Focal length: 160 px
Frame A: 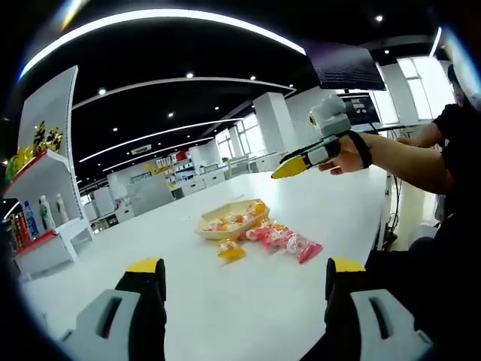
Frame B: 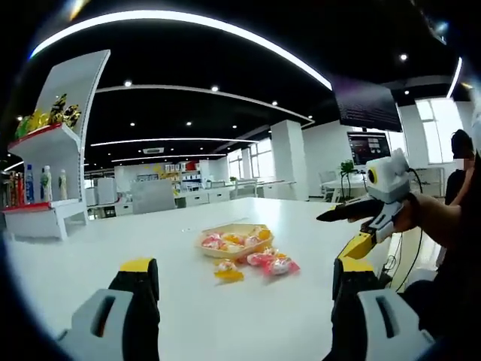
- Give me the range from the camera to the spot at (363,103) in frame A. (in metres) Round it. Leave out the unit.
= 0.7
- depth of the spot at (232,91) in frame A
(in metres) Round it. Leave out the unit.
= 3.9
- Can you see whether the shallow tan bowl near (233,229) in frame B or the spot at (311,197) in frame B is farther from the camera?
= spot at (311,197) in frame B
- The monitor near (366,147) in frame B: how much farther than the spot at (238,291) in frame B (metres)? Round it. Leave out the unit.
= 0.6
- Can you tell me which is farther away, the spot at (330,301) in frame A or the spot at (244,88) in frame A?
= spot at (244,88) in frame A
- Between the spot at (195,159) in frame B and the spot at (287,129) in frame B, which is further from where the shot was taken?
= spot at (195,159) in frame B
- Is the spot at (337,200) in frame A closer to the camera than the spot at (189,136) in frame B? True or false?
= true
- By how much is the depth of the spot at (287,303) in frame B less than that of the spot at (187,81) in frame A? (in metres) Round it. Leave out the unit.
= 2.5
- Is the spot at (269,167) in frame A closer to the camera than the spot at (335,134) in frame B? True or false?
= true
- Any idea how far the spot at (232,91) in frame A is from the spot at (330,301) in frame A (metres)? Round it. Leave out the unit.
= 4.6
